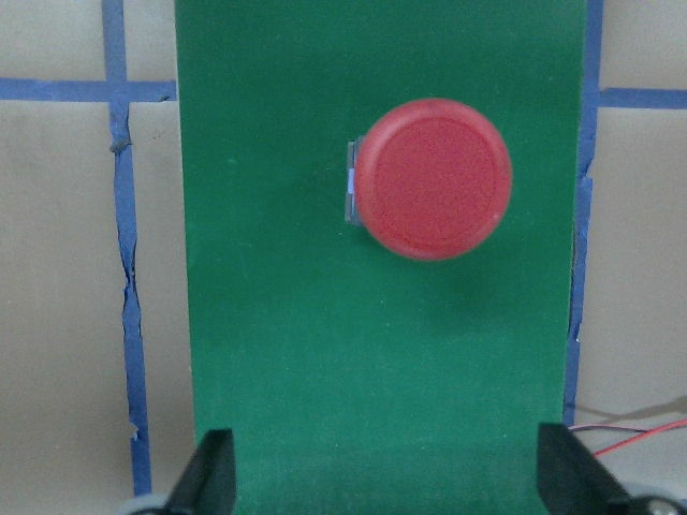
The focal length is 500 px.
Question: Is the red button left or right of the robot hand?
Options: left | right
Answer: right

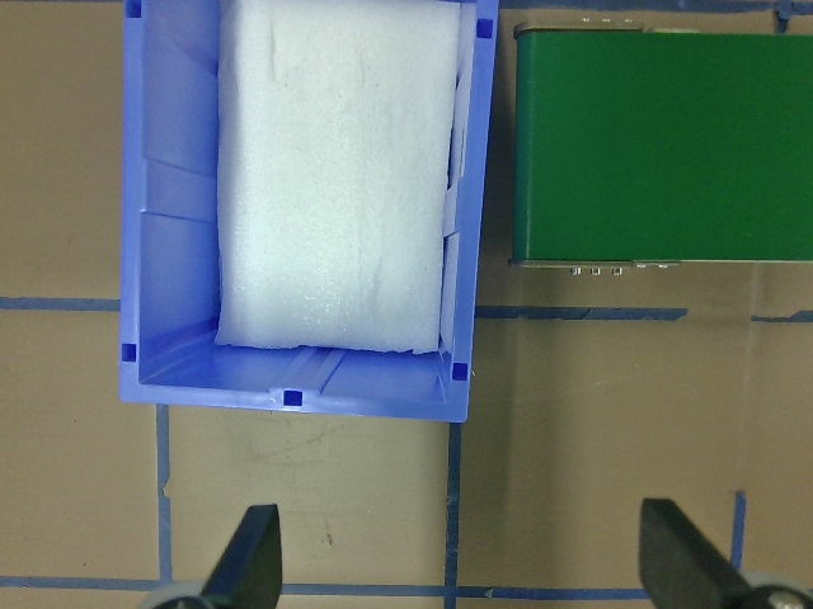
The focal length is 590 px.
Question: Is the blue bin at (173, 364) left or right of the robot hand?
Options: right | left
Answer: left

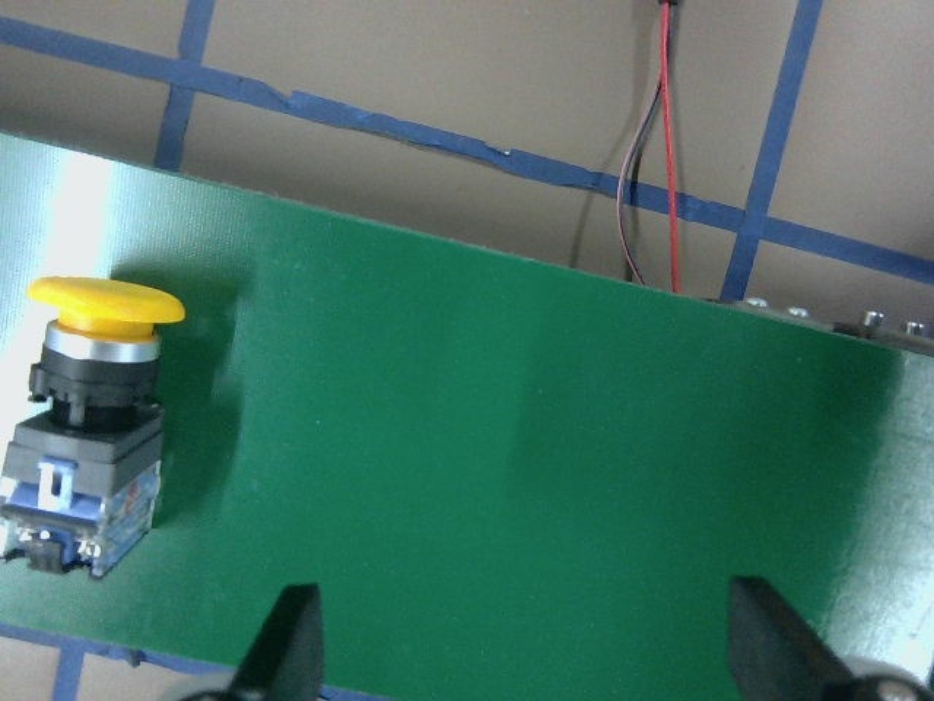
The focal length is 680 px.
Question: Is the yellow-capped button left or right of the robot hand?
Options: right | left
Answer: left

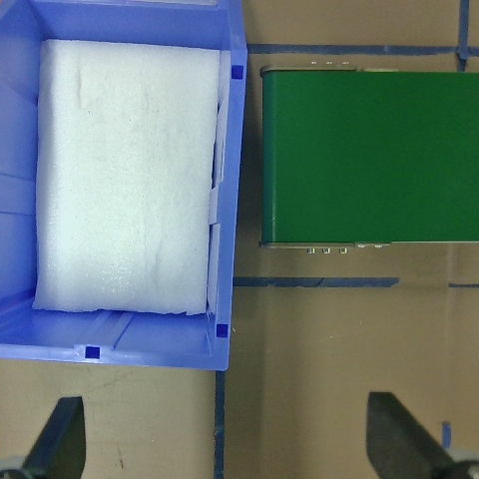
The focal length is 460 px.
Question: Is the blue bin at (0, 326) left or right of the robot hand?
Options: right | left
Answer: left

